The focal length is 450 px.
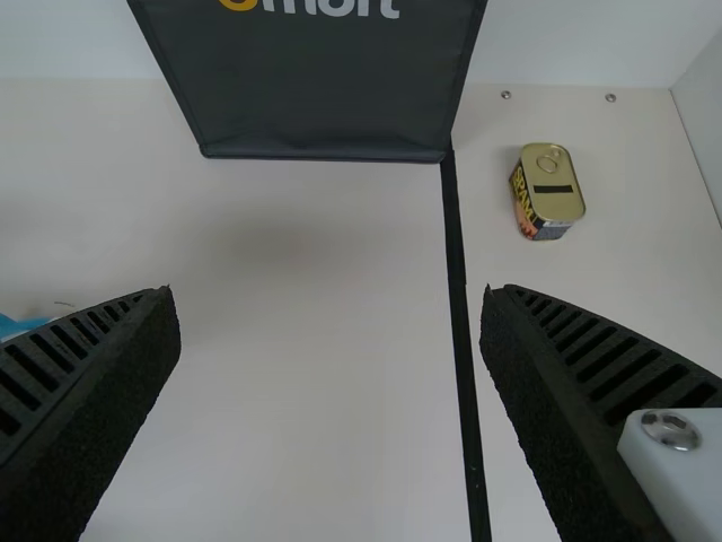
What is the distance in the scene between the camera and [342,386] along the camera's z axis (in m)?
0.421

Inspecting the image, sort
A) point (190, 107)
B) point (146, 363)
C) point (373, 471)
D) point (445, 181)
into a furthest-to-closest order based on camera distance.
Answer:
1. point (445, 181)
2. point (190, 107)
3. point (373, 471)
4. point (146, 363)

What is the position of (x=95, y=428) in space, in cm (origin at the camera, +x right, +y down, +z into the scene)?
(-4.6, 2.8, 7.6)

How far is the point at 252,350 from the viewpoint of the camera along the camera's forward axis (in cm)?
43.3

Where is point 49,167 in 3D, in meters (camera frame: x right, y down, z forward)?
(-0.369, -0.121, 0.517)

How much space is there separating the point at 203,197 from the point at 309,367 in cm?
23.3

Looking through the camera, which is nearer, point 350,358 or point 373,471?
point 373,471

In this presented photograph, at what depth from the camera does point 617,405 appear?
0.072 meters

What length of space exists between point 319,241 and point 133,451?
10.48 inches

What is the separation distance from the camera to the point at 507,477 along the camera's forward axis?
390 mm

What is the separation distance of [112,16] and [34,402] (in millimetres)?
581

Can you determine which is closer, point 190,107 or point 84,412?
point 84,412

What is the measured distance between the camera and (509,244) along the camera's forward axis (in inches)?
19.20

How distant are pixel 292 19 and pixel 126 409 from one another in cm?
37.2

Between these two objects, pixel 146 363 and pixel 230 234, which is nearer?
pixel 146 363

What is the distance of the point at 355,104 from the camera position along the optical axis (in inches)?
17.90

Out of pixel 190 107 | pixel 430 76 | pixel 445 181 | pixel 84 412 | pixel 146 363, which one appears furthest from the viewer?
pixel 445 181

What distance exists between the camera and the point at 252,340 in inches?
17.21

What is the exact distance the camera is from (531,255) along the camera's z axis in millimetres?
483

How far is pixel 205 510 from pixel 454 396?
9.47 inches

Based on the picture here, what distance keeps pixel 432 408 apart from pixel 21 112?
608mm

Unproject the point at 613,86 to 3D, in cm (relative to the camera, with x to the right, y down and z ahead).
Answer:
(33.8, -24.8, 59.1)

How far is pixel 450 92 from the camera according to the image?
0.438 metres
